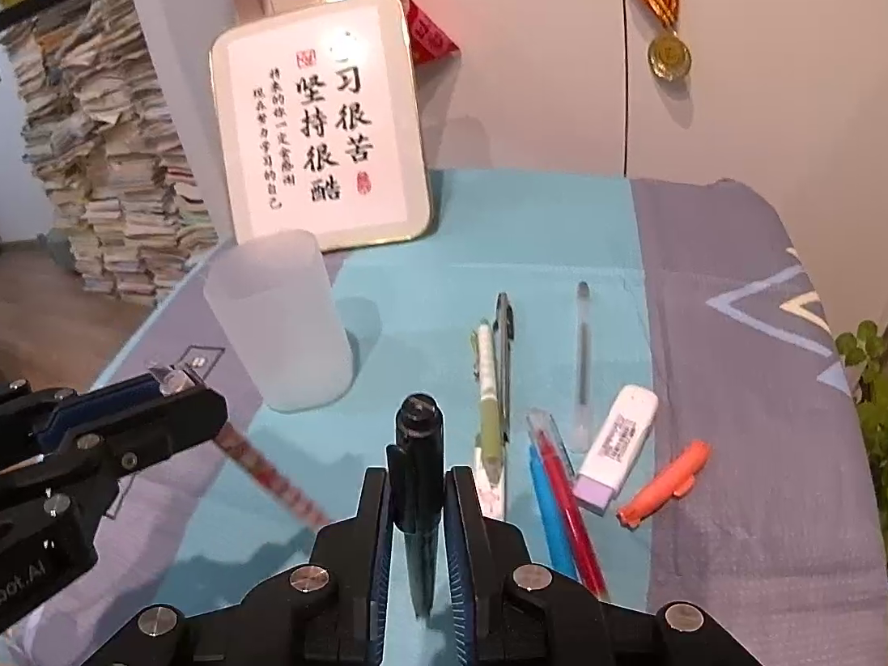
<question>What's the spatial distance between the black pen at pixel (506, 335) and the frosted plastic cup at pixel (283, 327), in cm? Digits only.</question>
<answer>14.8</answer>
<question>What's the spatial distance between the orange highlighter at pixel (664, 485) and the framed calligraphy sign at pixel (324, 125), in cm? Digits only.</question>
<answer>39.5</answer>
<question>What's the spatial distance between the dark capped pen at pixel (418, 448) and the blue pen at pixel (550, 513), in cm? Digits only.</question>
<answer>15.7</answer>
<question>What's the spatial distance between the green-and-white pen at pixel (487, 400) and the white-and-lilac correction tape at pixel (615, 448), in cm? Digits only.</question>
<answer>7.8</answer>
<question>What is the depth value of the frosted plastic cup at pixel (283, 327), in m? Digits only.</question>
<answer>0.273</answer>
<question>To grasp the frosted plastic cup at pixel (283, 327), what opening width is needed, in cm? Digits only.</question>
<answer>6.9</answer>
